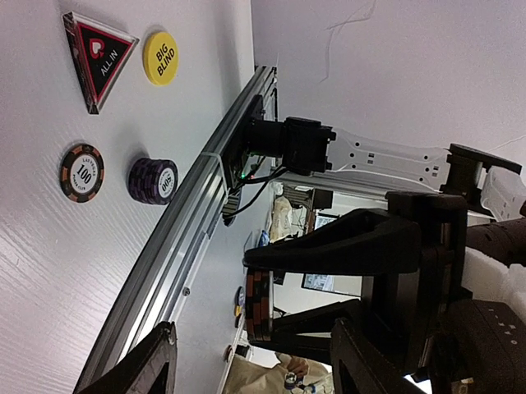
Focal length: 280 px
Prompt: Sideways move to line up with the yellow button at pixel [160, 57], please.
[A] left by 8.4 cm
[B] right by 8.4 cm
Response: A

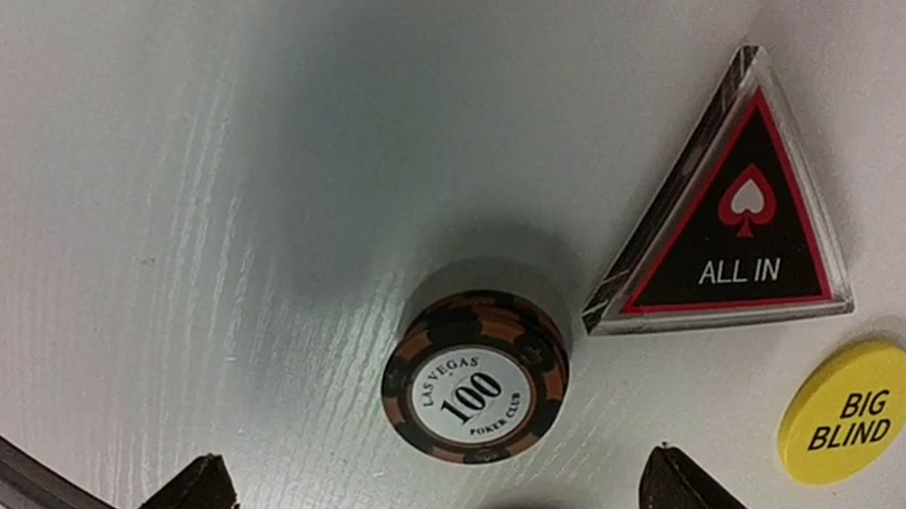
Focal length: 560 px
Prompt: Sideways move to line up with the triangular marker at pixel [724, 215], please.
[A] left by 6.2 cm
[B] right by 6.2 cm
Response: B

